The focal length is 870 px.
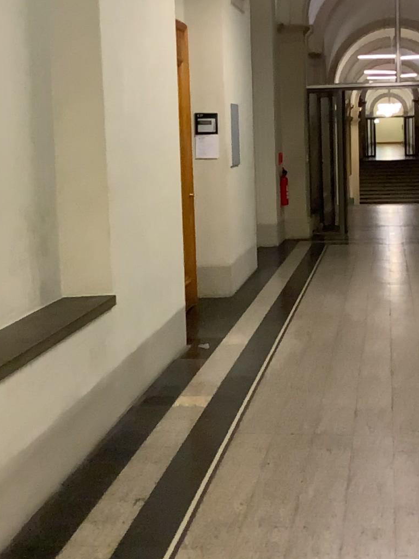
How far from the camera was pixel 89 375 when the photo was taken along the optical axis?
4496 millimetres

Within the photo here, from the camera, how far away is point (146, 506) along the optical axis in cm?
376

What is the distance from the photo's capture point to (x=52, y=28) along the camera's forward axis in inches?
176

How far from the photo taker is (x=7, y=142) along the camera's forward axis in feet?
13.3

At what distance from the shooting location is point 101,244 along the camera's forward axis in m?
4.69

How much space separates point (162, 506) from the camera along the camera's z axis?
12.3 feet

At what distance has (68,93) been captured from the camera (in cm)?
454

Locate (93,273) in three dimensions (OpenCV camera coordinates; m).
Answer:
(-0.61, -0.04, 4.70)

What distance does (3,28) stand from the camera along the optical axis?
13.1ft

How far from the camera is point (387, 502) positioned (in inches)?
143
